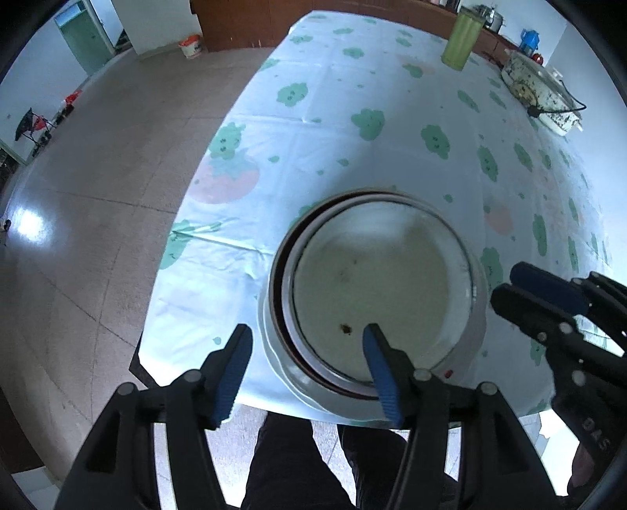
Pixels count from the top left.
Query: What distance is point [189, 352] from the camera at?
Result: Approx. 8.0 inches
Query: What distance is point [295, 323] from the camera at?
Result: Approx. 5.0 inches
Query: What distance is point [264, 309] from the camera at?
Result: Approx. 7.0 inches
Query: What distance is point [440, 319] from the camera at?
Result: Approx. 5.3 inches
Query: What distance is point [136, 272] from the camera at?
Result: Approx. 42.8 inches
